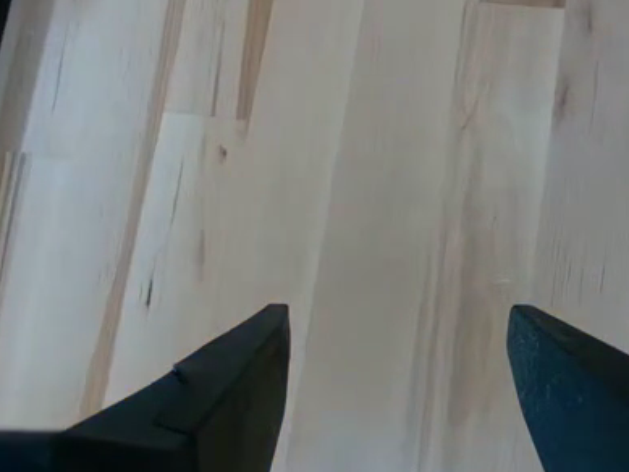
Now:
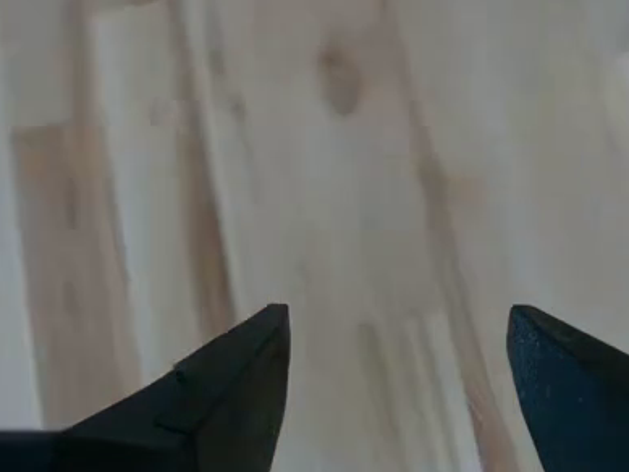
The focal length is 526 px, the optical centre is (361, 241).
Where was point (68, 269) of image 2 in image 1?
out of view
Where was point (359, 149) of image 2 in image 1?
out of view
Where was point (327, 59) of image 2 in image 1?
out of view
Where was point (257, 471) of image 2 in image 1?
on the gripper
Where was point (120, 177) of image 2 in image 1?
out of view
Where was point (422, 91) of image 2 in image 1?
out of view
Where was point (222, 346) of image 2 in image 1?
on the gripper
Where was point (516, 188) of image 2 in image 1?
out of view
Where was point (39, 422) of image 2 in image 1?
hidden
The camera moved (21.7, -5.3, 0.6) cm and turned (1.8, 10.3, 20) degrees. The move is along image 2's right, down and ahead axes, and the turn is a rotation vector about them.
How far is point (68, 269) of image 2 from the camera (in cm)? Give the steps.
In image 1: out of view, so can't triangulate
Depth by eye ≈ 22.9 cm
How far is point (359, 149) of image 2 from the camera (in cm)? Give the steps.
In image 1: out of view, so can't triangulate
Depth by eye ≈ 23.6 cm
